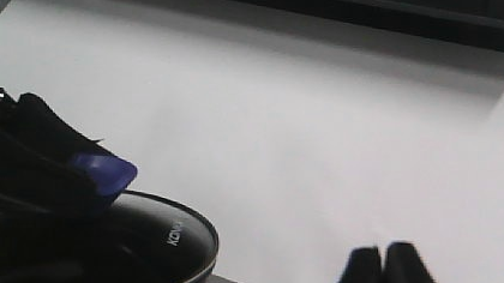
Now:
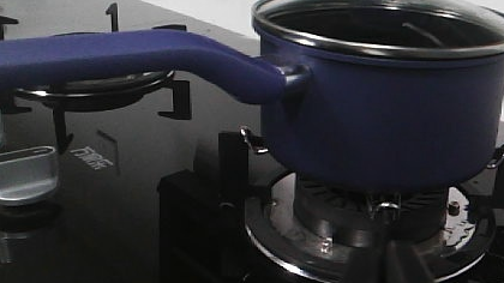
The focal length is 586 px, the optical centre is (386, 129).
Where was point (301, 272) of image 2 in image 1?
out of view
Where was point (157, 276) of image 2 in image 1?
out of view
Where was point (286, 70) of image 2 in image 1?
out of view
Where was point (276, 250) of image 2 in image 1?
out of view
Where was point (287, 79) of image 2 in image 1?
out of view
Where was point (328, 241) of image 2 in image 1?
out of view
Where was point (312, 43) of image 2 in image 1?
out of view
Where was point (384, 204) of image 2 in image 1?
out of view
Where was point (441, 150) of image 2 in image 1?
out of view
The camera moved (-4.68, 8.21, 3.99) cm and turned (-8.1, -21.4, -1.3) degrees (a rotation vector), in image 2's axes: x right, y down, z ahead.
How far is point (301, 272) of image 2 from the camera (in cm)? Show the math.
Match in image 1: out of view, so can't triangulate
Estimated depth: about 36.0 cm
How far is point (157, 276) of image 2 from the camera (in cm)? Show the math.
Match in image 1: out of view, so can't triangulate
Estimated depth: about 35.5 cm
